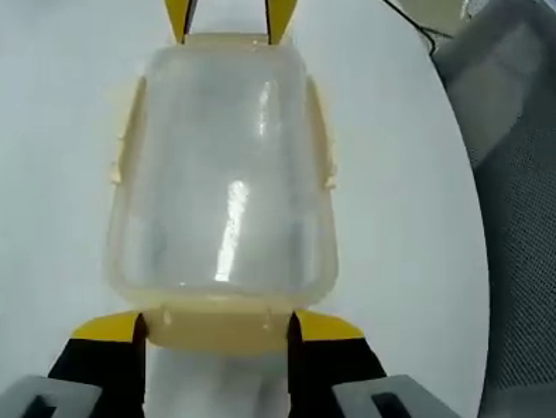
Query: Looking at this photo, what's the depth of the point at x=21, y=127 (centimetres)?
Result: 23.8 centimetres
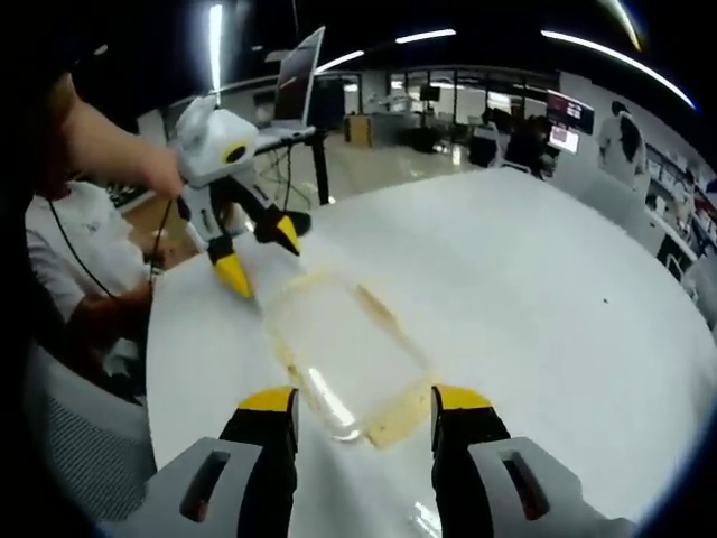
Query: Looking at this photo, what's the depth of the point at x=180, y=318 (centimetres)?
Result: 24.3 centimetres
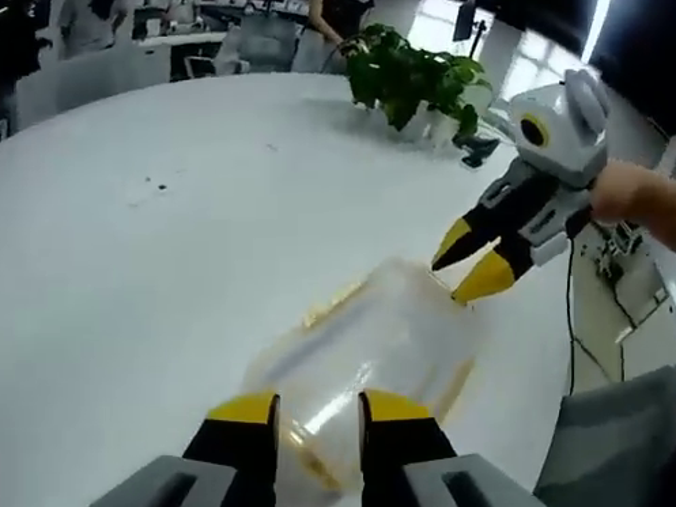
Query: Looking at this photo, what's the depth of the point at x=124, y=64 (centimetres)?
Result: 56.0 centimetres
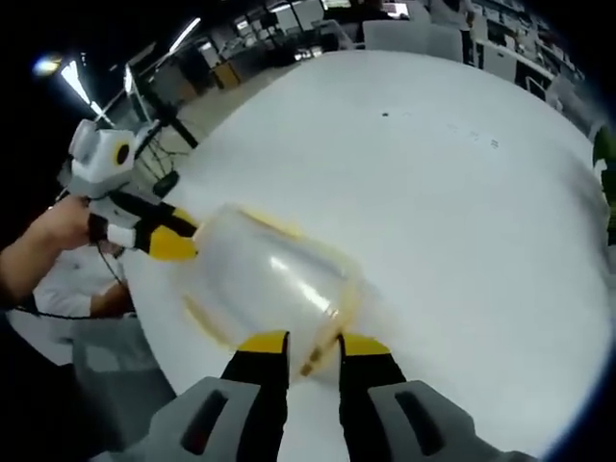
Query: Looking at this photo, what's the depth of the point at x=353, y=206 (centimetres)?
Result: 24.3 centimetres
